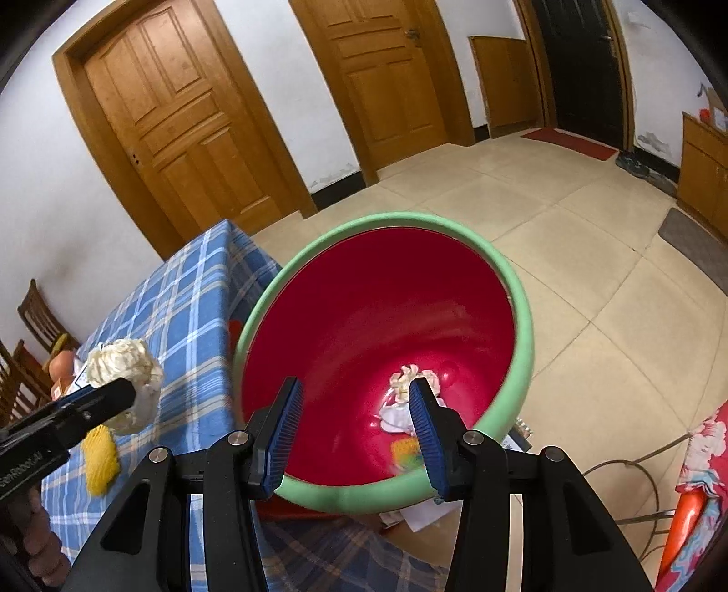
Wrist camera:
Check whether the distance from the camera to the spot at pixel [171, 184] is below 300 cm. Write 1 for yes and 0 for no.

1

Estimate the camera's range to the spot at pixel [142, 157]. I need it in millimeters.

1129 mm.

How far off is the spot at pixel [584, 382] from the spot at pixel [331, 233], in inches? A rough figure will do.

28 in.

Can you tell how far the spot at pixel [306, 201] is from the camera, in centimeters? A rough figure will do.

156 cm.

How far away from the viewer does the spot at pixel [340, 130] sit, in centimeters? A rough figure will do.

137 cm.

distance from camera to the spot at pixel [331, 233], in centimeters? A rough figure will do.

27 cm.

